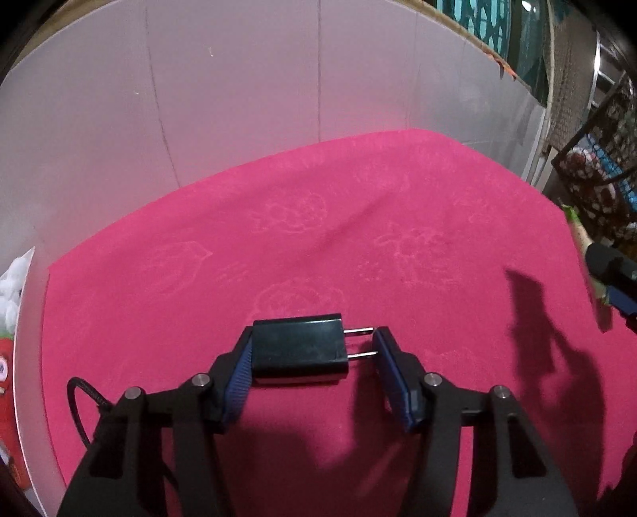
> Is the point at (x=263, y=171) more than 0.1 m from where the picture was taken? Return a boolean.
true
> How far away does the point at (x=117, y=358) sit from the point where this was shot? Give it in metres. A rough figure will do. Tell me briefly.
The point at (x=117, y=358) appears at a camera distance of 0.11 m.
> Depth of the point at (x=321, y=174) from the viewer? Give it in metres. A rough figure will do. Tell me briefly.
Measured from the camera, the point at (x=321, y=174) is 0.25 m away.
